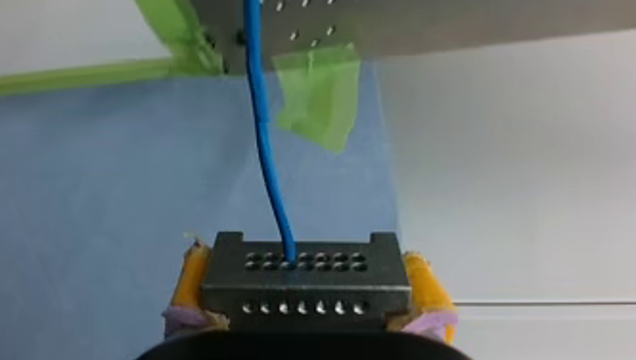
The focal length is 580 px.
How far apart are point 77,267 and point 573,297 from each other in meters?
0.655

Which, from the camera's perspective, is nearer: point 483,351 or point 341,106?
point 341,106

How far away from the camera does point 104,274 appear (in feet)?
2.429

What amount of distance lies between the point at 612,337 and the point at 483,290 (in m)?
0.207

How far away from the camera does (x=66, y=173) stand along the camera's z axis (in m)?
0.677

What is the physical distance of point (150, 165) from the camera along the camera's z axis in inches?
26.63

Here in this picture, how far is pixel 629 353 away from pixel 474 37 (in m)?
0.640

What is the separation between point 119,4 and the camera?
0.453 meters

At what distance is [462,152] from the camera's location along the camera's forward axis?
0.689 m

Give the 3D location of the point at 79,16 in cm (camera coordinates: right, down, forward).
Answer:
(-19.5, -13.4, 46.8)

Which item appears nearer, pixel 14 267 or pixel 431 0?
pixel 431 0

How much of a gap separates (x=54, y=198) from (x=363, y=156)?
1.235ft

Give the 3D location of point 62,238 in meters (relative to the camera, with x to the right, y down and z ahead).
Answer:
(-0.322, 0.074, 0.717)

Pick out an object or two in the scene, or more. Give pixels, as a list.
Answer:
- thin blue cable (265, 119)
- black block-shaped connector (303, 274)

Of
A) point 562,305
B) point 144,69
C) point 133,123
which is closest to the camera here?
point 144,69

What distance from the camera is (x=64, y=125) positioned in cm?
63.8

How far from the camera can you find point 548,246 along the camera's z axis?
2.535ft

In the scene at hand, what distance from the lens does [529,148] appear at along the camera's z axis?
69.5 centimetres
